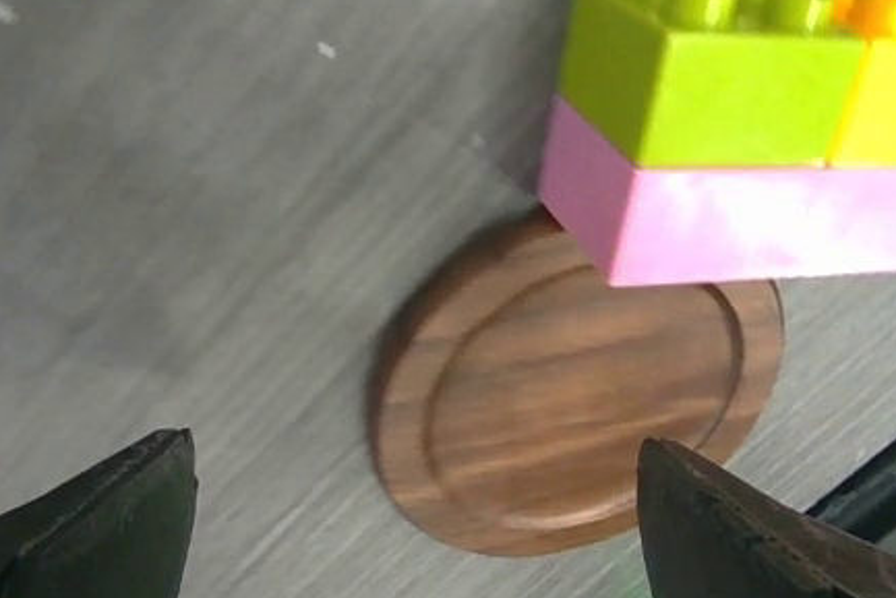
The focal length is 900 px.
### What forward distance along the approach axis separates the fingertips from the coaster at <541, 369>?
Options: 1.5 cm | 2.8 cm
2.8 cm

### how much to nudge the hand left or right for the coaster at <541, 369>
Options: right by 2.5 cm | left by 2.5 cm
right by 2.5 cm

